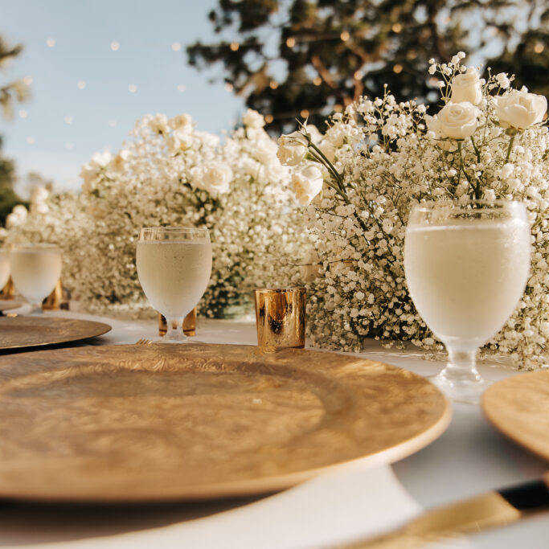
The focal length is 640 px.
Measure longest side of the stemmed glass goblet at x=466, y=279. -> 6.3 inches
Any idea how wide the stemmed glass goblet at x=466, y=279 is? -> 3.8 inches
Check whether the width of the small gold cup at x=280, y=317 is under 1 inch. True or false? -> false
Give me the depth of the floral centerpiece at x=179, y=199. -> 40.5 inches
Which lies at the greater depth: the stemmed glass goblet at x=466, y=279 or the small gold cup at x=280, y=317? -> the small gold cup
